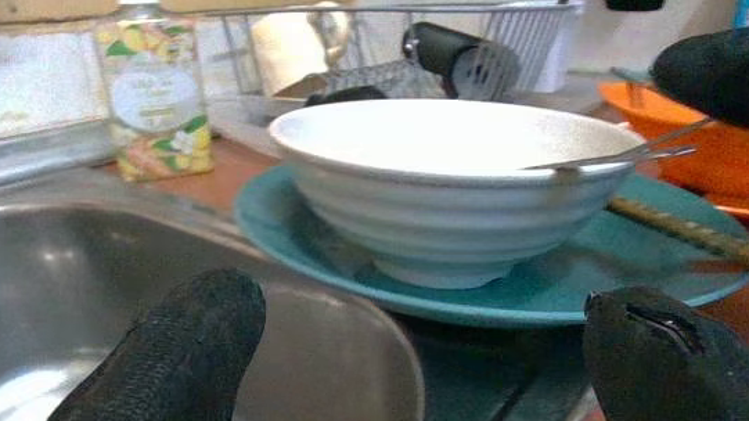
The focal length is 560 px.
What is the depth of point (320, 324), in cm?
28.9
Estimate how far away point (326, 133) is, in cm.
28.3
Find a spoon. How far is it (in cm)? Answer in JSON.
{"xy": [641, 151], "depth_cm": 20.9}
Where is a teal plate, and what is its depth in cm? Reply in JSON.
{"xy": [614, 254], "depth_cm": 27.1}
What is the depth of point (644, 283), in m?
0.24
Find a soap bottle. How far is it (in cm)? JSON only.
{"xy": [146, 46], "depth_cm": 40.5}
